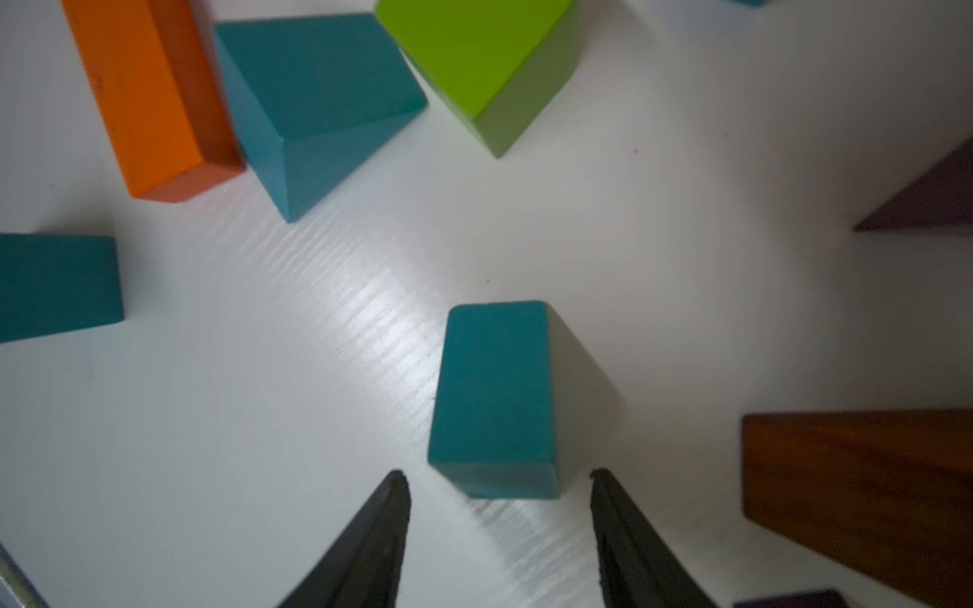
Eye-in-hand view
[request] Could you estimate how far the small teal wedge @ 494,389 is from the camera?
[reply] Its depth is about 87 millimetres.
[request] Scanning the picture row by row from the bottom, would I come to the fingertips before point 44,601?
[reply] No.
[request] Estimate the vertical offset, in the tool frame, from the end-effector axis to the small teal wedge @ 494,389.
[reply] About 30 millimetres up.
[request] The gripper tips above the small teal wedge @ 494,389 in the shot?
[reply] No.
